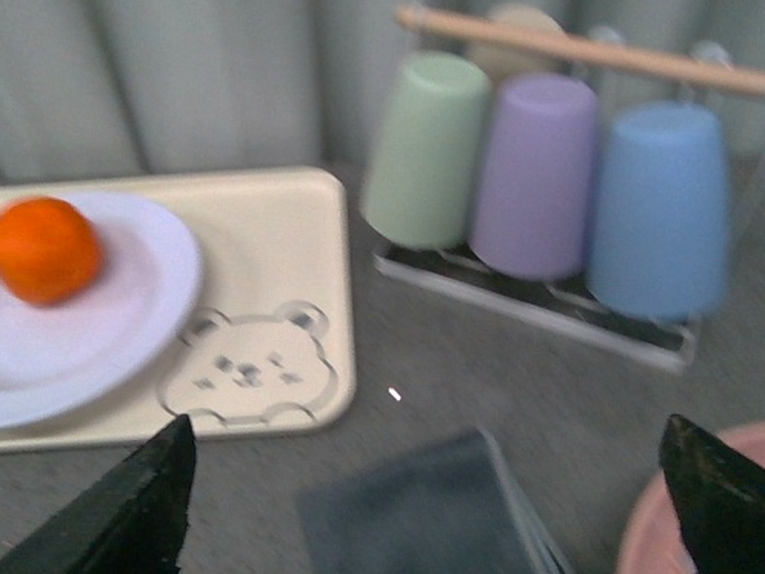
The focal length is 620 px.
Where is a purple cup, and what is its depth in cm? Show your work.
Location: (534, 176)
Edge pixels: (522, 277), (551, 74)
Apparent size = √((551 - 522)² + (277 - 74)²) = 205 px
True size ≈ 12.2 cm
Depth = focal length × true size / apparent size = 620 × 12.2 / 205 = 36.9 cm
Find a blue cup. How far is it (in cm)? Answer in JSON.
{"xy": [658, 211], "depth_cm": 32.8}
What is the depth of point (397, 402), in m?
0.40
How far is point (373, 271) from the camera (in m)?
0.49
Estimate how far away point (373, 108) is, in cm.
56.2
